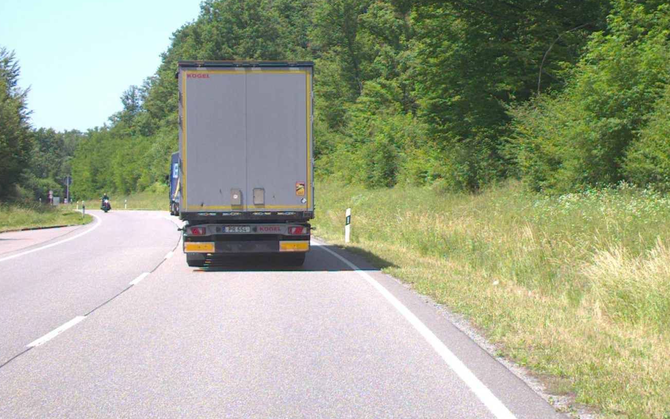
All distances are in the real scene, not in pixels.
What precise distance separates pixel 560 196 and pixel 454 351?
30686 millimetres

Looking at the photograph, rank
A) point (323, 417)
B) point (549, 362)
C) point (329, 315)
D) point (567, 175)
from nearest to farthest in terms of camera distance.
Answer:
point (323, 417) → point (549, 362) → point (329, 315) → point (567, 175)

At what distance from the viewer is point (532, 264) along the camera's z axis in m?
29.3

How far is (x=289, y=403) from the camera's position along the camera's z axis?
41.1 feet

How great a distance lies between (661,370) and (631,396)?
176 cm

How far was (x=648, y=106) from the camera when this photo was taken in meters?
45.1

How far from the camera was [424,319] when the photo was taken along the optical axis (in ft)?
66.3

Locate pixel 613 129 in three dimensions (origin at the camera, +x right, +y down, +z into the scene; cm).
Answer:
(749, -213, 4720)

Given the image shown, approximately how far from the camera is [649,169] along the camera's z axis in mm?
44843

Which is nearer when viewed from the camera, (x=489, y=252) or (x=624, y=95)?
(x=489, y=252)

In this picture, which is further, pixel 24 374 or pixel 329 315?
pixel 329 315

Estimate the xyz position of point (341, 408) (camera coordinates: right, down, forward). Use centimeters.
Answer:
(5, 137, 1218)

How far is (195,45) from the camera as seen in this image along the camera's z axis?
3216 centimetres

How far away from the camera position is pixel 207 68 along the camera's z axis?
106 ft

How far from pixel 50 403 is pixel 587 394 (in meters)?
3.92

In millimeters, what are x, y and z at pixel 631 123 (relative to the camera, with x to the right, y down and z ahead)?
(7678, -2216, 45417)

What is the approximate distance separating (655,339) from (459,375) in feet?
14.7

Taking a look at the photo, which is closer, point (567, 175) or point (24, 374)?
point (24, 374)

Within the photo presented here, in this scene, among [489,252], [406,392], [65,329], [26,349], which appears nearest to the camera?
[406,392]

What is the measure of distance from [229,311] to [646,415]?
35.3 ft

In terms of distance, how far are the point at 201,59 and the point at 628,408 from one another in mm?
21195

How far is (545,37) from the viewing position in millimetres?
73677

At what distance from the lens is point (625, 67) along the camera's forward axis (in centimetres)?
4560
